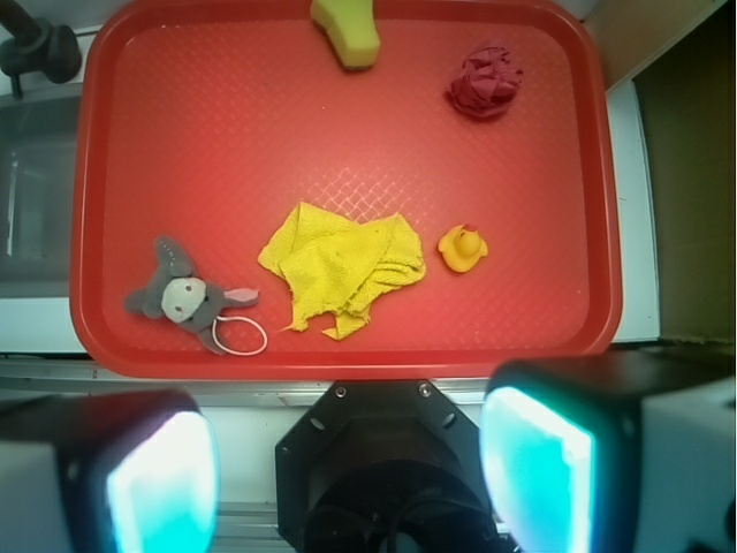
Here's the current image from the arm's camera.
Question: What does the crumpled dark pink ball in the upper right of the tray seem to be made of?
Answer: It looks like it is made of crumpled paper.

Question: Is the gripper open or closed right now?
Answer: It's open.

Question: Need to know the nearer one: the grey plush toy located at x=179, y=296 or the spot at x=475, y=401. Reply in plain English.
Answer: Closer: the grey plush toy located at x=179, y=296

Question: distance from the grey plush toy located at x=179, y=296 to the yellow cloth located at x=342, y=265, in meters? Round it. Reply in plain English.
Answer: It comes to 0.11 metres.

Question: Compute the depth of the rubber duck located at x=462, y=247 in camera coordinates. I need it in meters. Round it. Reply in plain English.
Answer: Roughly 0.27 metres.

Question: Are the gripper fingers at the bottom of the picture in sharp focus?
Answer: No, they're blurry.

